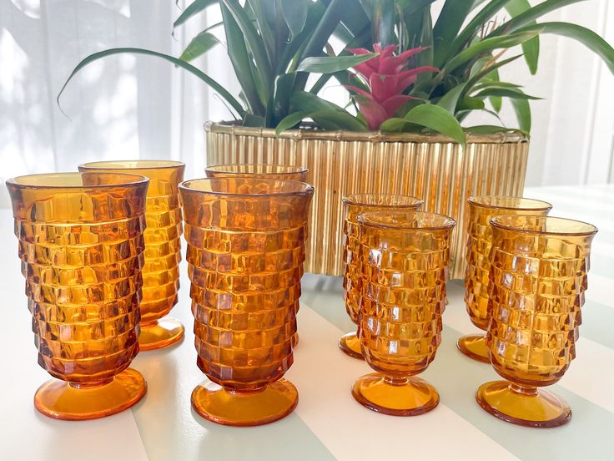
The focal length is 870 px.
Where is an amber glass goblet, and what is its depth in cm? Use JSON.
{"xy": [244, 293], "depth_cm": 54.3}
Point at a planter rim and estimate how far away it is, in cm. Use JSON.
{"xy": [357, 134], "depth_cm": 75.9}
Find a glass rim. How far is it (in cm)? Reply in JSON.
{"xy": [131, 181], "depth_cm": 58.2}
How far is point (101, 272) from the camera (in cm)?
54.5
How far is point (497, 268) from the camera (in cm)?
57.5
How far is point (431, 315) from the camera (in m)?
0.57
